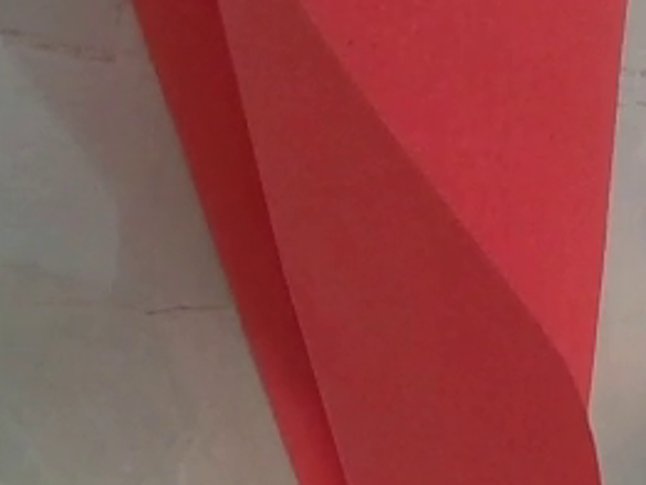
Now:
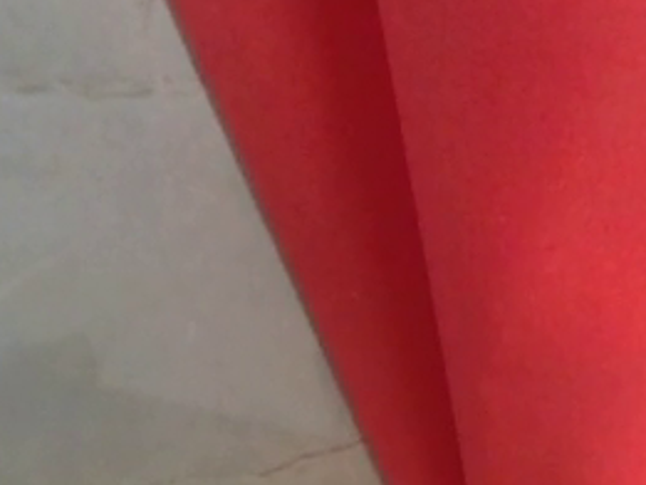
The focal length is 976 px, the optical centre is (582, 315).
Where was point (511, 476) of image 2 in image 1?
[321, 356]
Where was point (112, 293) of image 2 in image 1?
[70, 175]
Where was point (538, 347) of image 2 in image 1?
[352, 271]
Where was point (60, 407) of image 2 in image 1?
[27, 238]
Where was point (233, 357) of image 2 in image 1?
[140, 232]
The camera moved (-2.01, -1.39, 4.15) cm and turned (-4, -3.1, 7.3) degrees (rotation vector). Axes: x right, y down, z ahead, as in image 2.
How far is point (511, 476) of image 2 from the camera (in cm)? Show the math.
Match in image 1: (321, 356)
Lens distortion: small
With the camera's turn undone = (321, 356) rotated by (4, 3.1, -7.3) degrees = (380, 317)
Disparity in y = 317 - 476 = -159 px
Pixels from centre = 317 - 315 = 2 px
Depth = (focal length * move down - pixels from centre * move ahead) / disparity = (976 * (-1.39) - 2 * 4.15) / (-159) = (-1356.64 - 8.3) / (-159) = -1364.94 / (-159) = 8.6 cm
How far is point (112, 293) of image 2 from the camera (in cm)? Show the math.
Match in image 1: (70, 175)
Lens distortion: small
With the camera's turn undone = (70, 175) rotated by (4, 3.1, -7.3) degrees = (113, 172)
Disparity in y = 172 - 293 = -121 px
Pixels from centre = 172 - 315 = -143 px
Depth = (focal length * move down - pixels from centre * move ahead) / disparity = (976 * (-1.39) - (-143) * 4.15) / (-121) = (-1356.64 - (-593.45)) / (-121) = -763.19 / (-121) = 6.3 cm
